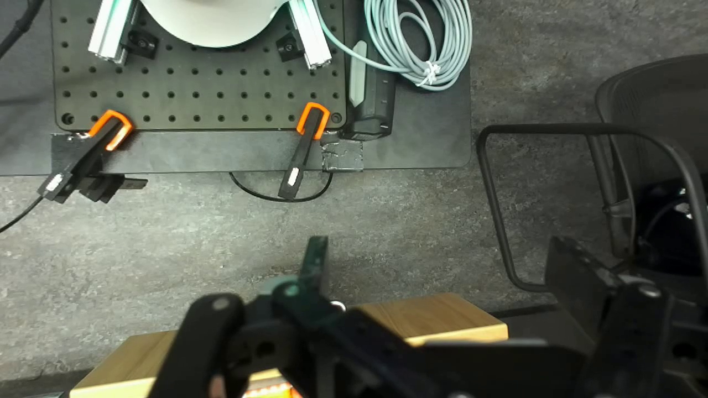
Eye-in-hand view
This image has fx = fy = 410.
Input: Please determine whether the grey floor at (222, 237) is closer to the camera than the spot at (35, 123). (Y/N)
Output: N
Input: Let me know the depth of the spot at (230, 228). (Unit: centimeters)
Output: It's about 121.0 cm away.
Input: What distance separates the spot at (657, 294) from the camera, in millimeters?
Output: That's 112 mm.
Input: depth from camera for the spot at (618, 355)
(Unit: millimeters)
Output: I'd estimate 83 mm.
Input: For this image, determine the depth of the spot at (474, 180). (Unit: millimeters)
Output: The spot at (474, 180) sits about 1312 mm away.
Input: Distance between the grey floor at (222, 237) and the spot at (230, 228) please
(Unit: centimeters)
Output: It comes to 3.7 cm.
